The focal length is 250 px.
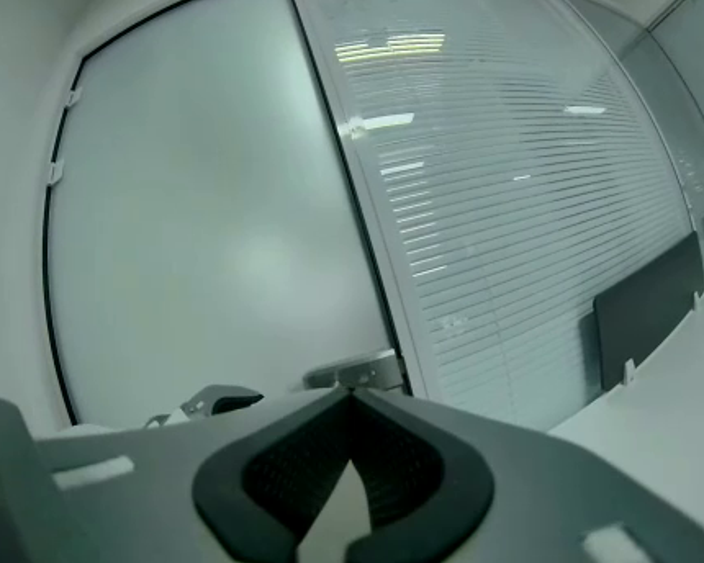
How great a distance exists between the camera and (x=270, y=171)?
44.9 cm

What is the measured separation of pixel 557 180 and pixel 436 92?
1.161 ft

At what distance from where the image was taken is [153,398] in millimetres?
418

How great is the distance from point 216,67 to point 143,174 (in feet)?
1.089

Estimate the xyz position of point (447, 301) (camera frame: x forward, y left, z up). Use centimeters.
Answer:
(43.4, -17.5, -3.8)

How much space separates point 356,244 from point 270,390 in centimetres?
31.4

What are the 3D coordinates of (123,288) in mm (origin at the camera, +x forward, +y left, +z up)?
(427, 500, -22)

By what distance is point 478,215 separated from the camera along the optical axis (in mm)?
445

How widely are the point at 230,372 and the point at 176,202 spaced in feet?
1.203

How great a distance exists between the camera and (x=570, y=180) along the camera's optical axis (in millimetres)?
458

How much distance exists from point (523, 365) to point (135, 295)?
82.2 cm

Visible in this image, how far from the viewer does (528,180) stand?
17.86 inches

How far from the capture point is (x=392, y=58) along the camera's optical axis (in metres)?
0.457

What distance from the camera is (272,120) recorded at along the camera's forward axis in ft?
1.491

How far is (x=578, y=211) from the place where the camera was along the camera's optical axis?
17.86 inches

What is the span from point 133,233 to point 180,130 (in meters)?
0.262

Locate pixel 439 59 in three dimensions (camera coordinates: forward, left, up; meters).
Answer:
(0.462, -0.220, 0.549)

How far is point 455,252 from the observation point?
1.440 ft
